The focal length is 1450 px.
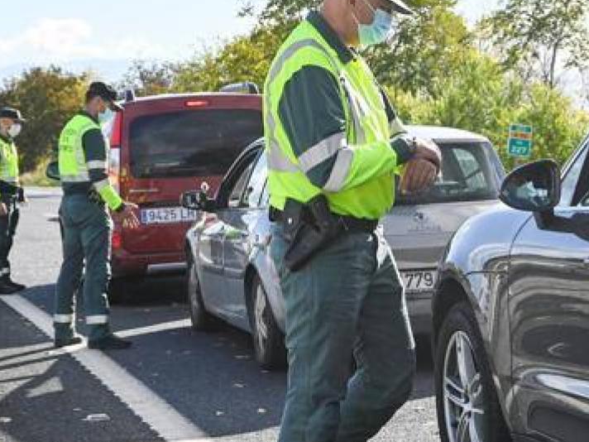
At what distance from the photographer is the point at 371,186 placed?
16.3 feet

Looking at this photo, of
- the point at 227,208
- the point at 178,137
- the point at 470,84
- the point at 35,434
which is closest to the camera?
the point at 35,434

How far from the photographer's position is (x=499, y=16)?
44495 mm

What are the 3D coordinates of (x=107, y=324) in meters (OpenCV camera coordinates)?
(-1.38, 0.76, 10.78)

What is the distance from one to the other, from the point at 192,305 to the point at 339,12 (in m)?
6.99

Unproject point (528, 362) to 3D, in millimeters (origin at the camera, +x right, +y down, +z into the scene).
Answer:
(810, 489, 5034)

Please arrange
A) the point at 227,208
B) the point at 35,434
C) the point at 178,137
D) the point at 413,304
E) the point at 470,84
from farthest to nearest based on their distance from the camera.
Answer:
the point at 470,84 > the point at 178,137 > the point at 227,208 > the point at 413,304 > the point at 35,434

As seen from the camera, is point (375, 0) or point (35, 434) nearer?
point (375, 0)

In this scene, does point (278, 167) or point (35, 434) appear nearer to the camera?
point (278, 167)

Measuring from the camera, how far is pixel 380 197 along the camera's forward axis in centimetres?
501

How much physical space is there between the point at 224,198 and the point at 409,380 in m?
5.89

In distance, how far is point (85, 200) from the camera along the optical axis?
10942 millimetres

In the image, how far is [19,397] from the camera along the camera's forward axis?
8.77 metres

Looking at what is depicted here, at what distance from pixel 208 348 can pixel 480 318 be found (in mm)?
5334

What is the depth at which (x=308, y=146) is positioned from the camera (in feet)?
15.7

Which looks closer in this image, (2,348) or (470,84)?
(2,348)

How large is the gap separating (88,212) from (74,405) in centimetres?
279

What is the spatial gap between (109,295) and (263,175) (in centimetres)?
443

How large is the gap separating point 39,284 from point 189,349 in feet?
19.9

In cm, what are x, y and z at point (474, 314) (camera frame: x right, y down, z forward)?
(69, 36, 554)

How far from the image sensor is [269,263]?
9335 millimetres

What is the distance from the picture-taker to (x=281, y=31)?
5386 centimetres

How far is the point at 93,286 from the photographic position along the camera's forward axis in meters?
10.9
